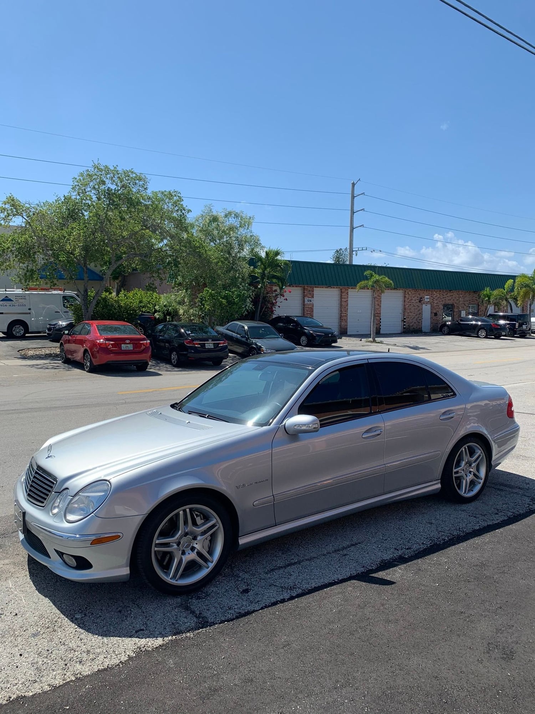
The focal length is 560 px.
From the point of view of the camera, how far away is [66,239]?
1962 cm

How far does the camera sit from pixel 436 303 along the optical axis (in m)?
40.7

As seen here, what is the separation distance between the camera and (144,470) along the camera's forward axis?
11.6 ft

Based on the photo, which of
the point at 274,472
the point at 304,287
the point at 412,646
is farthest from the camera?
the point at 304,287

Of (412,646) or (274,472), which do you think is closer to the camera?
(412,646)

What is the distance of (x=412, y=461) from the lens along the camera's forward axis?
486 centimetres

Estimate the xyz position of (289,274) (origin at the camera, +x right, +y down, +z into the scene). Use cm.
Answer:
(130, -481, 3291)

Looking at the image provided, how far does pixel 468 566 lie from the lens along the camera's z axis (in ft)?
13.4

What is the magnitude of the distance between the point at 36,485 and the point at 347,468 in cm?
227

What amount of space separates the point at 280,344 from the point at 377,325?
19464 millimetres

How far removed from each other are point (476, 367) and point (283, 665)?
1711cm

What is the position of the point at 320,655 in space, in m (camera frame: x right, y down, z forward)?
(0.29, 1.60, 3.02)

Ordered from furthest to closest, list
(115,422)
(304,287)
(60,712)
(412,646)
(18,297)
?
(304,287)
(18,297)
(115,422)
(412,646)
(60,712)

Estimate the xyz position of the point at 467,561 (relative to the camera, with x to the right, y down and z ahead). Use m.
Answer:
(1.47, 1.51, 4.14)

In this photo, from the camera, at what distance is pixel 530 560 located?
4.19 metres

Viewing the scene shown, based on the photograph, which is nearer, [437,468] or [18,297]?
[437,468]

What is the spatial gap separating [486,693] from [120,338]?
14.7m

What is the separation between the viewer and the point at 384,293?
37.8 metres

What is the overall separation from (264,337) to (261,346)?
1123mm

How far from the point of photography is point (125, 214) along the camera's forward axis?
2111cm

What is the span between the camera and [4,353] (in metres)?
21.5

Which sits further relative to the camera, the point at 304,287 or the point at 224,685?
the point at 304,287

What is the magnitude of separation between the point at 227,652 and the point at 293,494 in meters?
1.27
